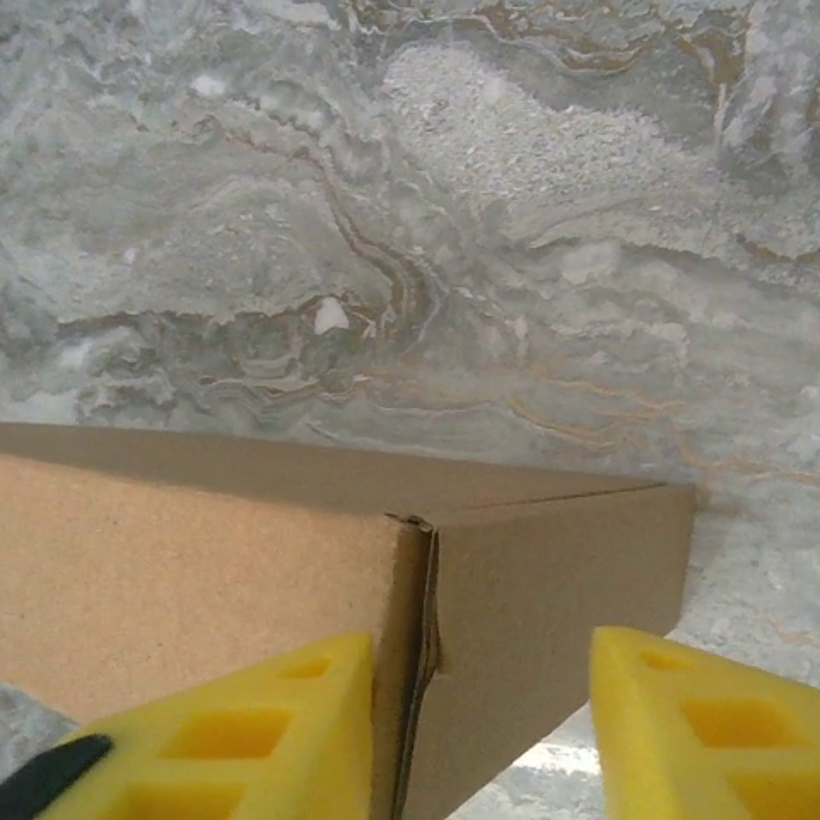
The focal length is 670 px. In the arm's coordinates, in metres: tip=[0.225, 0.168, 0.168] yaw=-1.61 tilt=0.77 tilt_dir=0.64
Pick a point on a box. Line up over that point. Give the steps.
Box: pixel (154, 564)
Going straight down, the gripper lands at: (725, 561)
Offset right in the picture ≈ -0.066 m
Offset up in the picture ≈ 0.012 m
Picture right, in the arm's axes = (cos(yaw), sin(yaw)) = (cos(-1.61), sin(-1.61)) = (-0.039, -0.999)
Picture up, in the arm's axes = (-sin(yaw), cos(yaw)) = (0.999, -0.039)
Move = offset right · picture right + offset up · picture up = -0.066 · (-0.039, -0.999) + 0.012 · (0.999, -0.039) = (0.015, 0.065) m
New position = tip + move = (0.225, 0.168) + (0.015, 0.065) = (0.240, 0.233) m
Distance to move = √(0.015² + 0.065²) = 0.067 m
Lined up before the move (within 0.02 m)? 0.067 ≥ 0.02, so no
